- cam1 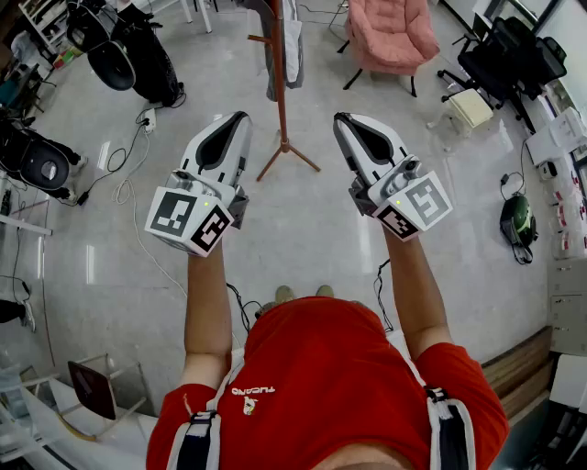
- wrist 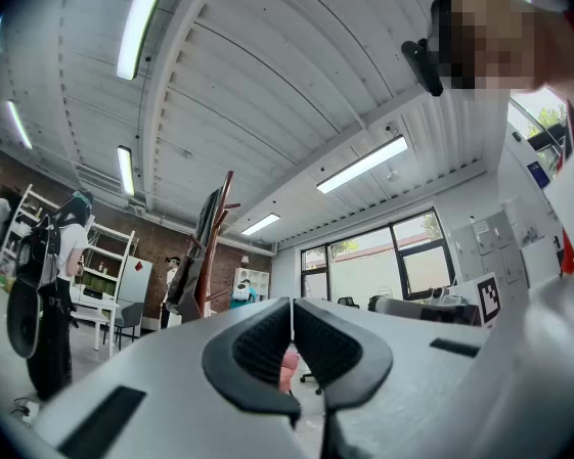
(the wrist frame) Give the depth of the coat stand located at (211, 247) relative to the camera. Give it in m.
0.55 m
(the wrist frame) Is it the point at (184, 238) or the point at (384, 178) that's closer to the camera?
The point at (384, 178)
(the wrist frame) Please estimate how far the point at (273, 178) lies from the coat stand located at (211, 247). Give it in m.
1.95 m
